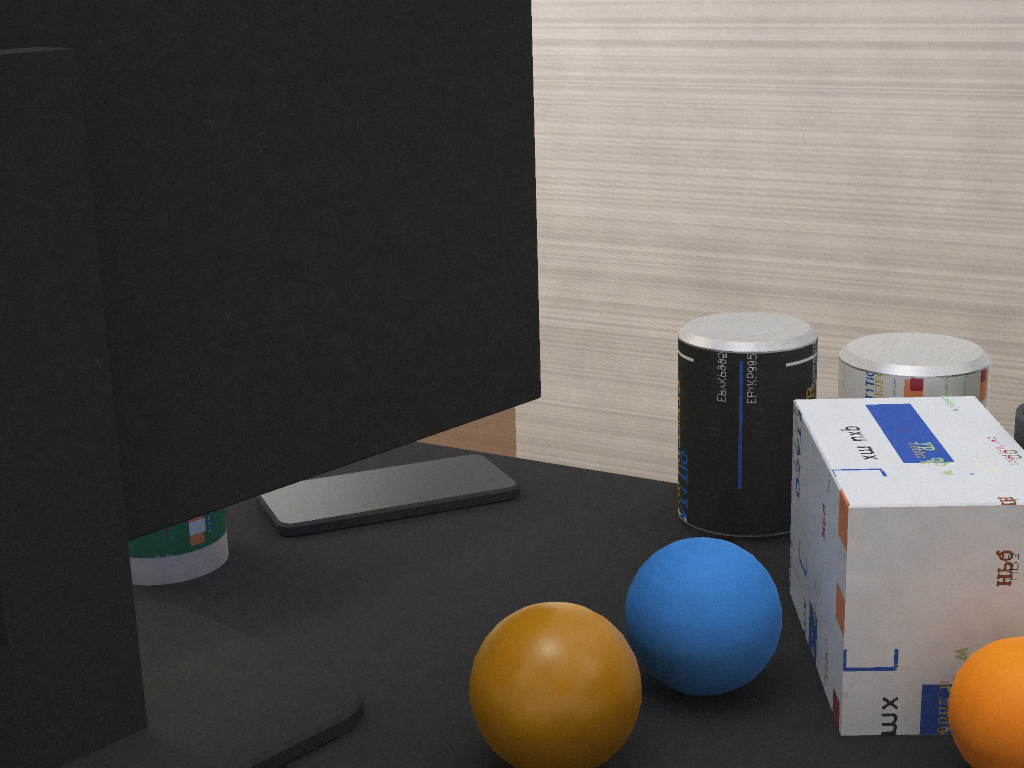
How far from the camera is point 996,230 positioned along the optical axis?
1.106 meters

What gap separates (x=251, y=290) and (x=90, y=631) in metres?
0.159

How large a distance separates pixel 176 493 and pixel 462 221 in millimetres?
199

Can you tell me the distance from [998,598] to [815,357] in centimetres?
23.5

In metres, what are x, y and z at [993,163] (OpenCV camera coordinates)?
(0.342, -0.157, 1.095)

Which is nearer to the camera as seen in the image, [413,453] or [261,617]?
[261,617]

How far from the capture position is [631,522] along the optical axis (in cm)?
85.5

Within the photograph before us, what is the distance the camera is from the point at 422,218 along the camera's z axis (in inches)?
28.70

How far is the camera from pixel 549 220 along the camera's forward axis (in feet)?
4.230

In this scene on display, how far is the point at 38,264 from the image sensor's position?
0.553 metres

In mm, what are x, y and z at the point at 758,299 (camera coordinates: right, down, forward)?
(194, -67, 1212)

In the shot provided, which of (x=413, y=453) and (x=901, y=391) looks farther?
(x=413, y=453)

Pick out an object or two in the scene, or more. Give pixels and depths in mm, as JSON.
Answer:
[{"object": "box", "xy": [903, 551], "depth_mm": 598}]

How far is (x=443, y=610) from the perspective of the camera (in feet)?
2.461

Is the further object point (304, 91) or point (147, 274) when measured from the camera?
point (304, 91)

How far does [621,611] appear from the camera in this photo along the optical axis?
743 mm

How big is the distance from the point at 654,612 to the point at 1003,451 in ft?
0.536

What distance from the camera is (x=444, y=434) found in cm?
350.1
